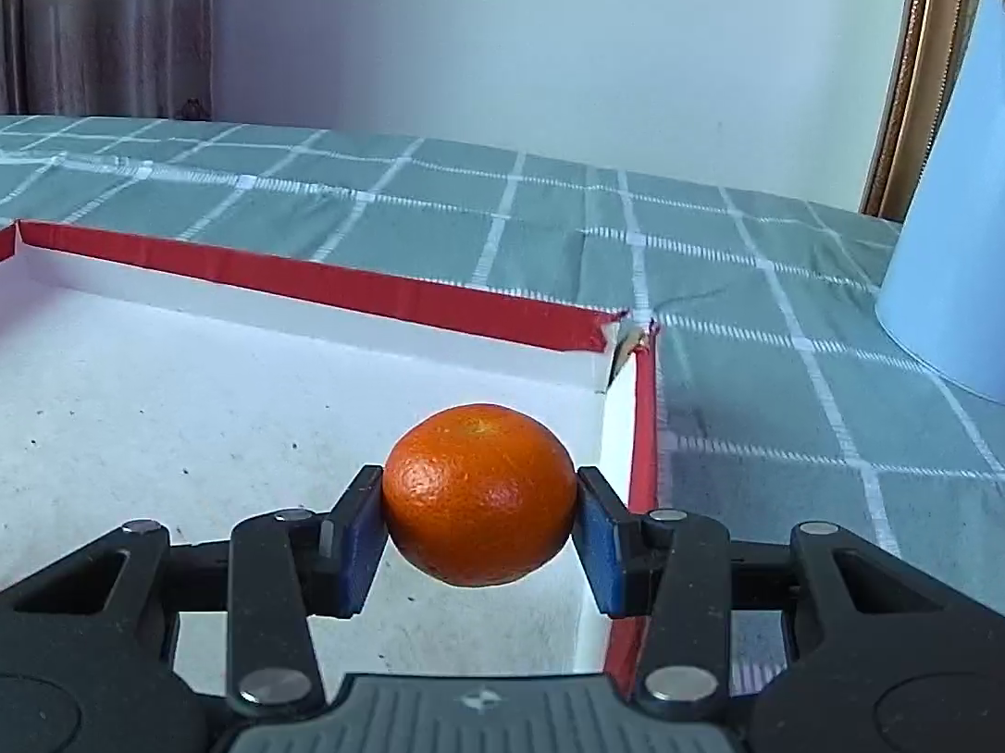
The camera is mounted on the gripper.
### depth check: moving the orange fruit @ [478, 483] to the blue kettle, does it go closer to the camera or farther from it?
farther

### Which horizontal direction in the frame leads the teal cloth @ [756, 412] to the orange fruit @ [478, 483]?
left

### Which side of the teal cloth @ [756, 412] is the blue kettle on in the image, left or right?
right

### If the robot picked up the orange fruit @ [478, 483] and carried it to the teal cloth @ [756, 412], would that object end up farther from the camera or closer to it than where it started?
farther

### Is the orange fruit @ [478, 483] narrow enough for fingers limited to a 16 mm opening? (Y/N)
N

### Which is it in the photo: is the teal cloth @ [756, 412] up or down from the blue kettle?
down

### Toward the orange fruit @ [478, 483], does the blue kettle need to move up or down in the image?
down

